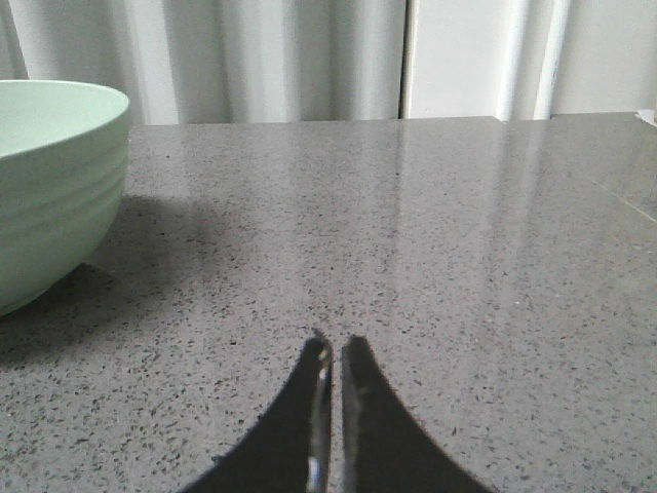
Prompt: Would pixel (420, 123) be farther from the viewpoint than pixel (109, 374)?
Response: Yes

Prompt: Please report the distance between the lens and pixel (163, 237).
Response: 13.4 inches

Prompt: camera to pixel (3, 364) longer than camera to pixel (142, 32)?
Response: No

Prompt: I want to know how far pixel (522, 27) is from the camera.
Response: 22.6 inches

Prompt: Looking at this photo, what's the depth of pixel (108, 21)?
Response: 22.6 inches

Prompt: Estimate the real-world distance between pixel (109, 374) and pixel (108, 21).
Response: 19.3 inches

Prompt: Pixel (420, 123) is how far from pixel (522, 27)?
Response: 6.0 inches

